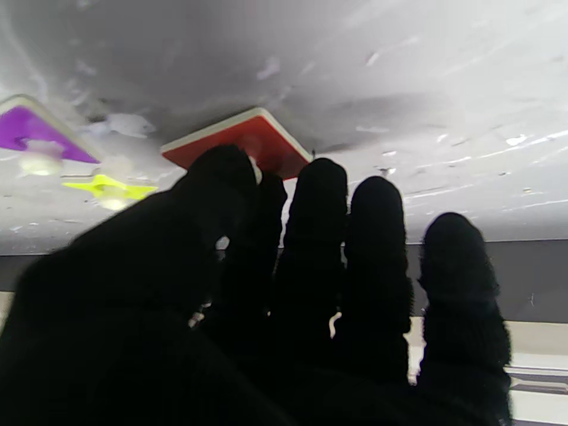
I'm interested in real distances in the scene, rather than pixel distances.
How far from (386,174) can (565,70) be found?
7.8 cm

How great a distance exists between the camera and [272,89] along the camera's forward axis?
89 millimetres

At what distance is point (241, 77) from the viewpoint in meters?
0.084

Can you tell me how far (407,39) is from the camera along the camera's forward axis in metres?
0.074

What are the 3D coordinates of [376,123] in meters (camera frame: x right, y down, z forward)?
(0.031, -0.030, 0.111)

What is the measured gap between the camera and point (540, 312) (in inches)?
14.87

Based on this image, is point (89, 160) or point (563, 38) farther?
point (89, 160)

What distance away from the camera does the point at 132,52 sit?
0.239 ft

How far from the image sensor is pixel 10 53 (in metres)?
0.070

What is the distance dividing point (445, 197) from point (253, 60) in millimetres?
162

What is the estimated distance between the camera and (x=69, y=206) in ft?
0.677

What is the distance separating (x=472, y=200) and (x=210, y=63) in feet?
0.629

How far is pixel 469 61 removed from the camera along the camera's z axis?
0.082 metres

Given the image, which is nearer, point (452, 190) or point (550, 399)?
point (452, 190)

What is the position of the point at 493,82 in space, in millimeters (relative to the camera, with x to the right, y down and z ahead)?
(56, -35, 91)

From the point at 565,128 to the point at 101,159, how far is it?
17.6 centimetres

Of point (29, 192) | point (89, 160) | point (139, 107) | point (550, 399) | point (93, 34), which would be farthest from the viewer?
point (550, 399)

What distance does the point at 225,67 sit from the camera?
0.080 meters

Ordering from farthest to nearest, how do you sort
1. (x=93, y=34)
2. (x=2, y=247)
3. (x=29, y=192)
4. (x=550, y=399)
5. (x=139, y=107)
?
(x=2, y=247) > (x=550, y=399) > (x=29, y=192) > (x=139, y=107) > (x=93, y=34)

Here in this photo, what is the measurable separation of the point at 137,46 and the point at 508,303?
450 millimetres

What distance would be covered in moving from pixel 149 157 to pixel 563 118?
0.149 meters

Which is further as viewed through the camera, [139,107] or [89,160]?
[89,160]

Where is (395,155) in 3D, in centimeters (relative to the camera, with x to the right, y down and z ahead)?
(4.6, -2.4, 13.7)
